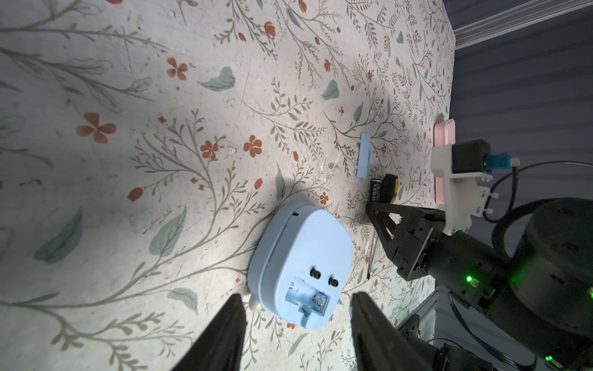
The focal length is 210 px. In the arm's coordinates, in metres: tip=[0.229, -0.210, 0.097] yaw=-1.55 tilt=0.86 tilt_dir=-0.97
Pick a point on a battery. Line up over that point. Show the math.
Battery: at (375, 189)
Spot straight below the gripper: (219, 256)
Gap right in the image: about 0.223 m
Gap up in the image: about 0.037 m
Image right, in the arm's axes = (cos(yaw), sin(yaw)) = (cos(-1.55), sin(-1.55)) = (0.021, -1.000)
Image up, in the arm's axes = (-sin(yaw), cos(yaw)) = (1.000, 0.021)
Move = gap right * image right + gap up * image up = 0.223 * (0.021, -1.000) + 0.037 * (1.000, 0.021) = (0.042, -0.222) m
New position = tip + move = (0.229, -0.210) + (0.042, -0.222) = (0.271, -0.432) m
Length of the move = sqrt(0.042^2 + (-0.222)^2) = 0.226 m
Lined up to begin with (within 0.02 m)? 0.226 >= 0.02, so no
